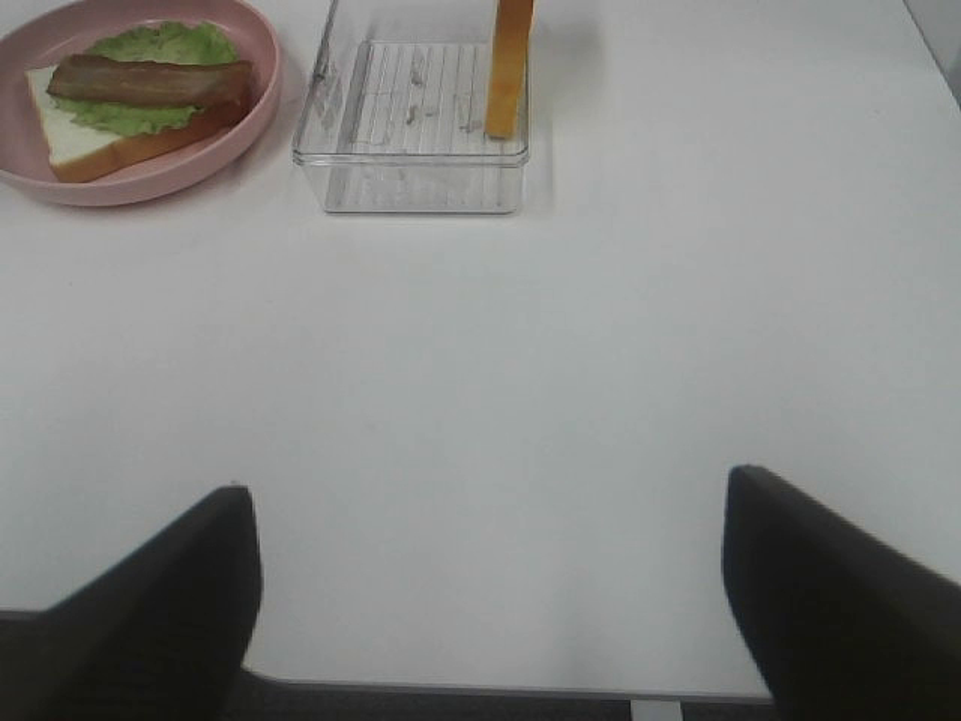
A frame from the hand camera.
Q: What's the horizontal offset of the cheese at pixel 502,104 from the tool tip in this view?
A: It's 2.1 centimetres to the right.
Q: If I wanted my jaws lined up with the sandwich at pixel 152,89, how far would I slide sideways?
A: Roughly 19.2 centimetres to the left.
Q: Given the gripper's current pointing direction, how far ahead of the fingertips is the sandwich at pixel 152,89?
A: 38.7 centimetres forward.
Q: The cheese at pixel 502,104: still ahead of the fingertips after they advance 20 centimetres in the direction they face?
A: yes
